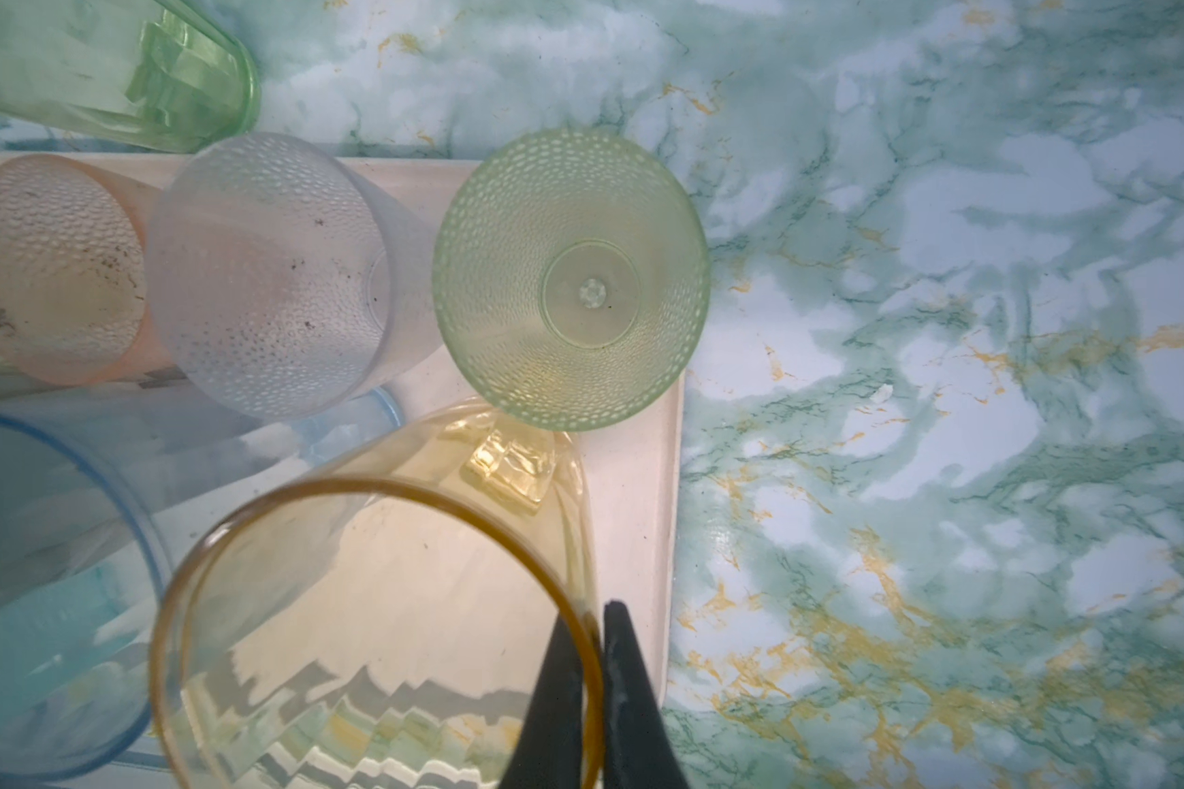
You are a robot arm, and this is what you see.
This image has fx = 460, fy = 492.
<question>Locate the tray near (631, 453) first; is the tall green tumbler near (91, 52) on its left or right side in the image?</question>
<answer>Left</answer>
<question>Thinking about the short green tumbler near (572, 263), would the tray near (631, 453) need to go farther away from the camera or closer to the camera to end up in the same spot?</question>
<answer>Closer</answer>
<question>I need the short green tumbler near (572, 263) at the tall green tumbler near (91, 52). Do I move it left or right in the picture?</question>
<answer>Left</answer>
